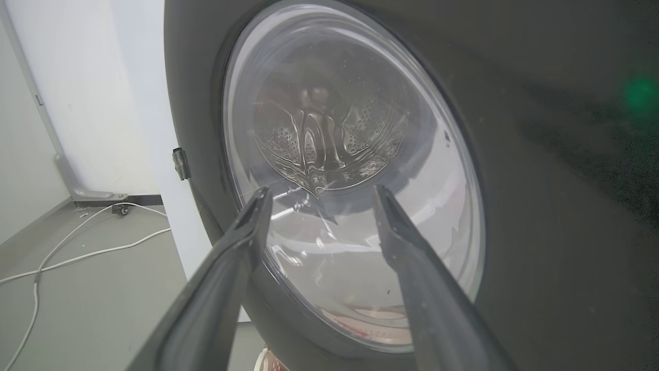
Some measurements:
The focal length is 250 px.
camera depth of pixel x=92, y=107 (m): 0.889
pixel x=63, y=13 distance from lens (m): 0.743
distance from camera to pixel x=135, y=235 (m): 0.924
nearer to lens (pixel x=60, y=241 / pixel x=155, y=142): pixel x=155, y=142
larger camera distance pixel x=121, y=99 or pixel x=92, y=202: pixel x=92, y=202
